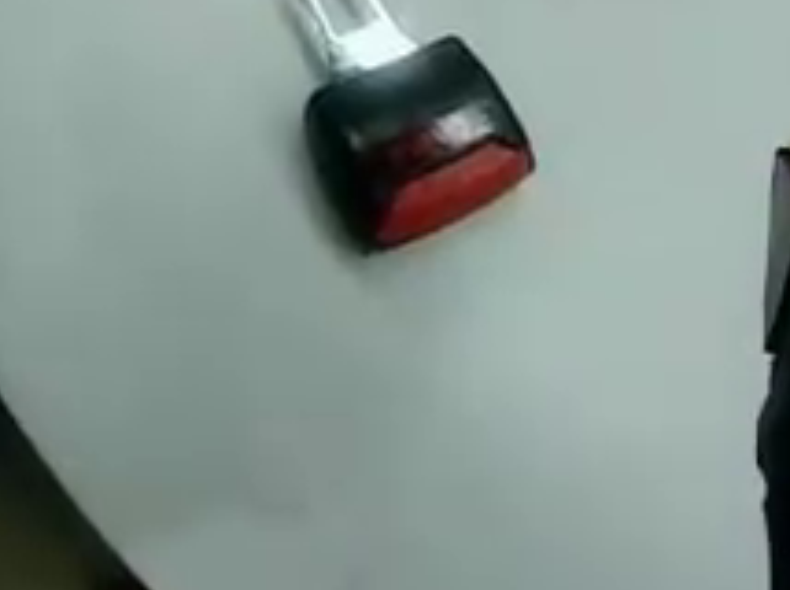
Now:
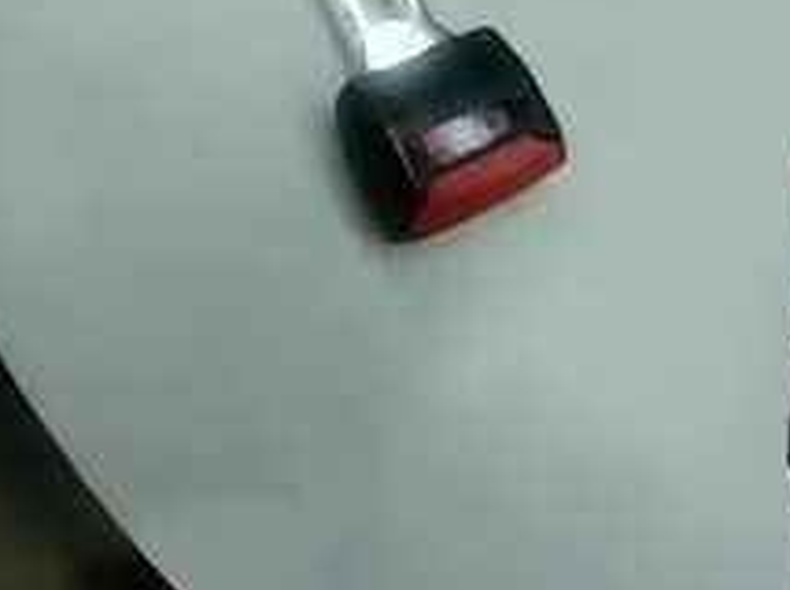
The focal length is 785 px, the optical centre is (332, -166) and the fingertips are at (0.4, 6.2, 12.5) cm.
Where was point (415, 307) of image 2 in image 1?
[391, 317]
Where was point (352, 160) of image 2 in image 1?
[323, 171]
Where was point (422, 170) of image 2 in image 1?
[390, 180]
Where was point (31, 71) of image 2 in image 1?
[10, 84]
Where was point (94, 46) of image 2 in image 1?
[70, 61]
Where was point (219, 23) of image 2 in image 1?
[191, 37]
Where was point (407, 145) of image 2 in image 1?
[379, 154]
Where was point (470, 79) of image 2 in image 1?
[435, 88]
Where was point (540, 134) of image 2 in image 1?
[507, 142]
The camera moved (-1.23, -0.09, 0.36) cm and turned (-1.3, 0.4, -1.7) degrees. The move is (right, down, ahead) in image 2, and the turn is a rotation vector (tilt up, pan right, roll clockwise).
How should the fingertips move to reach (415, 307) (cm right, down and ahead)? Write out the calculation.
In image 1: (391, 317)
Lens distortion: too large to triangulate
Estimated depth ≈ 18.4 cm
Right of the camera ≈ 2.2 cm
Down from the camera ≈ 12.9 cm
From the fingertips = (right, down, depth) − fingertips = (2.2, 12.9, 18.4) − (0.4, 6.2, 12.5) = (1.8, 6.7, 5.9) cm
Would the fingertips close on that exact spot? no
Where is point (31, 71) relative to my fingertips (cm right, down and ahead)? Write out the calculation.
In image 1: (10, 84)
Lens distortion: too large to triangulate
Estimated depth ≈ 20.8 cm
Right of the camera ≈ -8.7 cm
Down from the camera ≈ 6.9 cm
From the fingertips = (right, down, depth) − fingertips = (-8.7, 6.9, 20.8) − (0.4, 6.2, 12.5) = (-9.1, 0.7, 8.3) cm
Would the fingertips close on that exact spot? no
